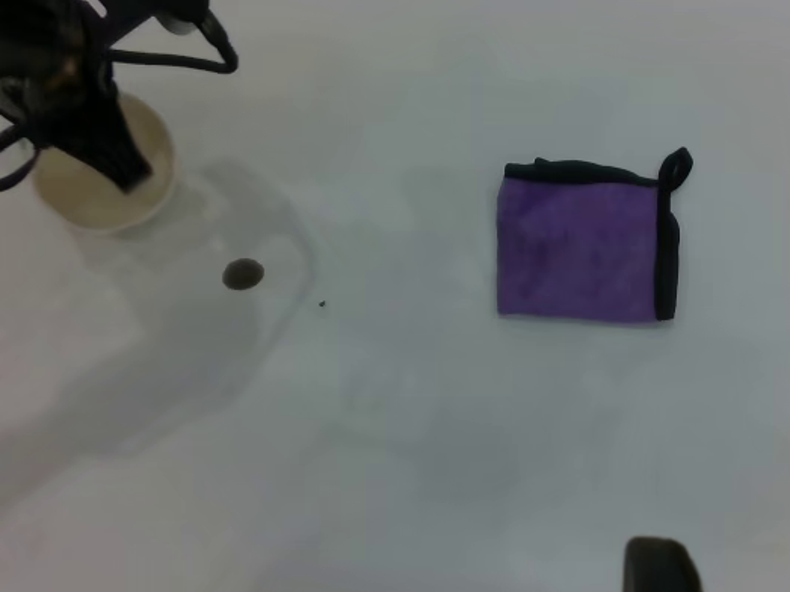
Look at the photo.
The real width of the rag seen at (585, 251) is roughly 0.12 meters.
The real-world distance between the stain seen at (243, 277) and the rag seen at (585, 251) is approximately 0.22 meters.
